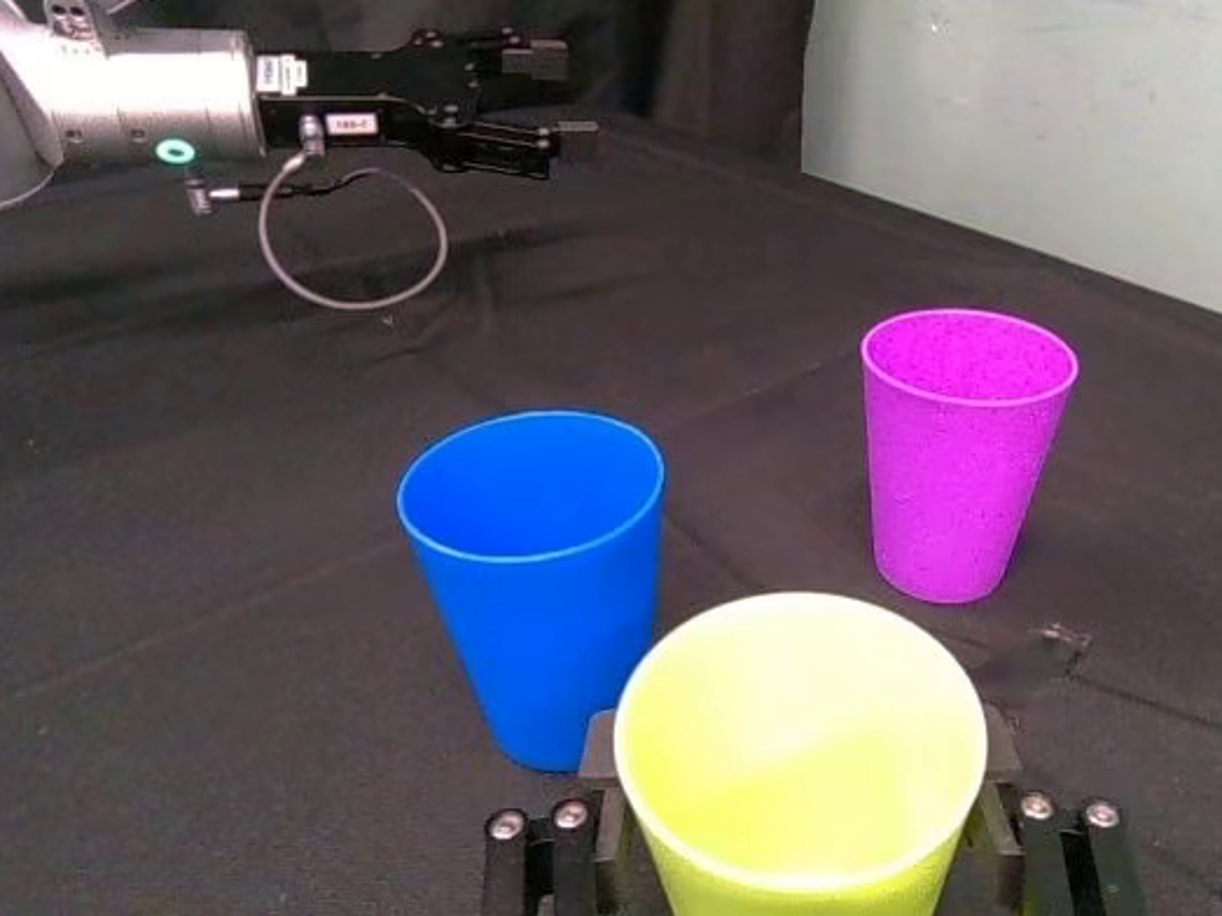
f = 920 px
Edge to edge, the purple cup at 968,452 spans 53 mm.
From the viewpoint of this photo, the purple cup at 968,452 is 259 mm away.
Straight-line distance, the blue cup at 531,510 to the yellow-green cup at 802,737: 112 mm.
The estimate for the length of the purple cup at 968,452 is 94 mm.
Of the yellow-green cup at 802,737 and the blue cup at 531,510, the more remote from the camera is the blue cup.
